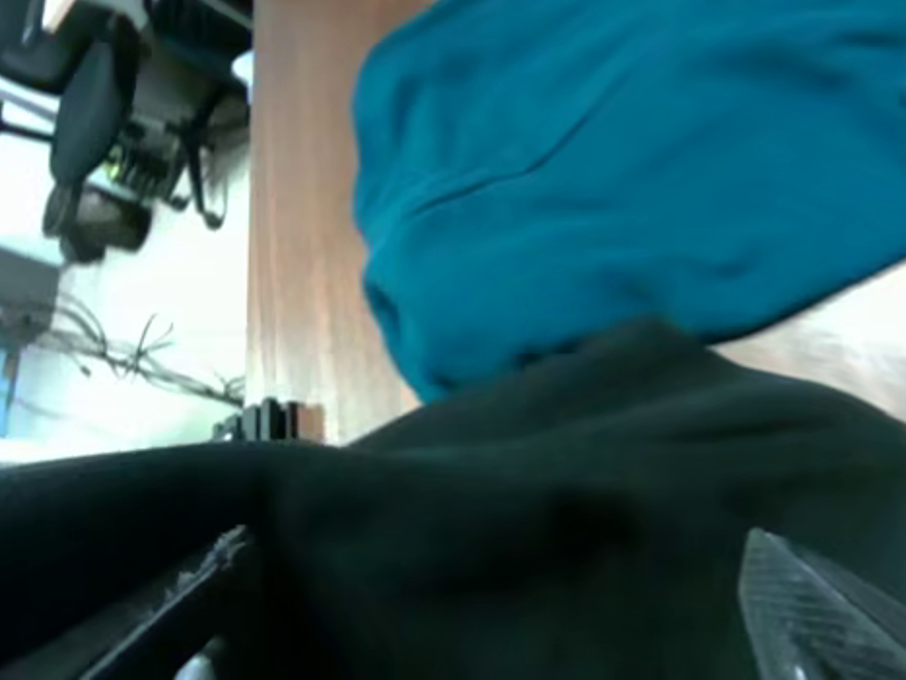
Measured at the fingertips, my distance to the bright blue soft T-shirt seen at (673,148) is 18cm.
